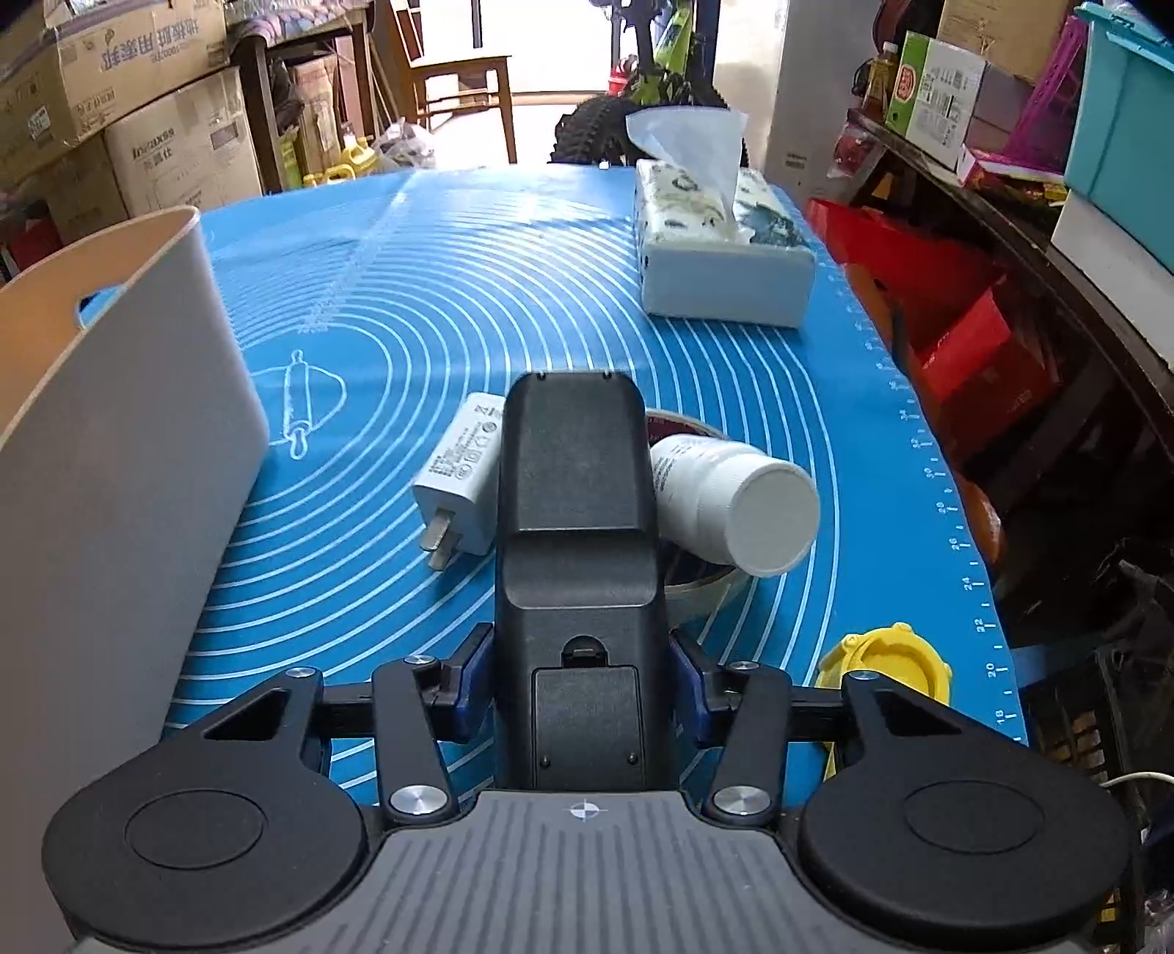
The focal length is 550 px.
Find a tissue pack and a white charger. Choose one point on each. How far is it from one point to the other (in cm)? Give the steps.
Tissue pack: at (703, 266), depth ≈ 25.7 cm
White charger: at (454, 488), depth ≈ 17.0 cm
Offset in the image plane ≈ 15.6 cm
Depth offset = 25.7 − 17.0 = 8.7 cm
Distance = √(offset in the image plane² + depth offset²) = √(15.6² + 8.7²) = 17.9 cm
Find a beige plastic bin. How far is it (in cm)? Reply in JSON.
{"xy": [132, 422], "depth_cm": 12.1}
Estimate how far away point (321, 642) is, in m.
0.175
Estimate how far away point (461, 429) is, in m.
0.186
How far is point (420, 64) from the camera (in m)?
1.310
